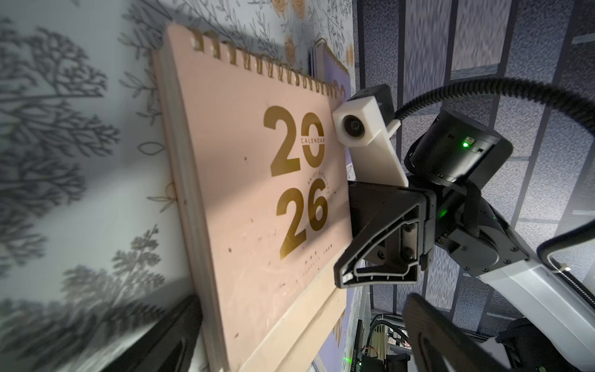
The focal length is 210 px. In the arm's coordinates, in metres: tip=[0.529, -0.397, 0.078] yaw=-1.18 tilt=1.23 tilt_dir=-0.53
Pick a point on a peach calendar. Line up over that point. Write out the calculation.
Peach calendar: at (244, 289)
Where the gripper would land: (258, 295)
Gap right in the picture ≈ -0.009 m
Gap up in the picture ≈ 0.005 m
Picture right, in the arm's axes = (cos(yaw), sin(yaw)) = (cos(-1.18), sin(-1.18)) = (0.381, -0.925)
Picture up, in the arm's axes = (-sin(yaw), cos(yaw)) = (0.925, 0.381)
Move = gap right · picture right + gap up · picture up = -0.009 · (0.381, -0.925) + 0.005 · (0.925, 0.381) = (0.001, 0.010) m
New position = tip + move = (0.529, -0.397) + (0.001, 0.010) = (0.530, -0.387) m
Distance to move = √(0.001² + 0.010²) = 0.010 m
Lined up before the move (within 0.02 m)? 0.010 < 0.02, so yes
